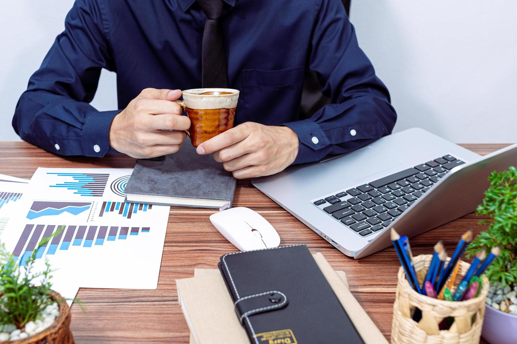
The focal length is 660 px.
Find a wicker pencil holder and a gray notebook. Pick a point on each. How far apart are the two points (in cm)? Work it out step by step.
Wicker pencil holder: at (436, 311), depth ≈ 58.9 cm
Gray notebook: at (181, 182), depth ≈ 89.8 cm
Offset in the image plane ≈ 28.7 cm
Depth offset = 89.8 − 58.9 = 30.9 cm
Distance = √(offset in the image plane² + depth offset²) = √(28.7² + 30.9²) = 42.2 cm
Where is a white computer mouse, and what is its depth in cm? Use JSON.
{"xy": [245, 229], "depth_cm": 78.9}
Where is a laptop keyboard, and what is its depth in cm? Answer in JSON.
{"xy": [385, 196], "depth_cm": 88.3}
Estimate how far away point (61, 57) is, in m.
1.114
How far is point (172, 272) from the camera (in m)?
0.745
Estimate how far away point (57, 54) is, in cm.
111.5
